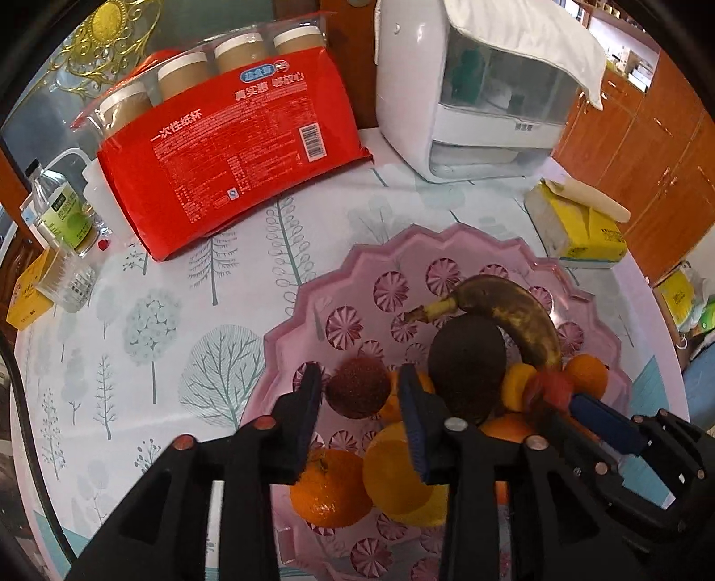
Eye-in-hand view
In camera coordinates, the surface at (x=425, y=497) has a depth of 0.10 m.
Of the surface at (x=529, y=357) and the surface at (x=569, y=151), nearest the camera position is the surface at (x=529, y=357).
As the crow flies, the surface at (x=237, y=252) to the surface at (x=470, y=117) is 0.28 m.
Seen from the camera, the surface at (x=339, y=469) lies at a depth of 0.11 m.
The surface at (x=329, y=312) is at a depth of 0.18 m.
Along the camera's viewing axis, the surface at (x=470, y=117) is 0.21 m out.
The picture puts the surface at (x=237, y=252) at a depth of 0.27 m.
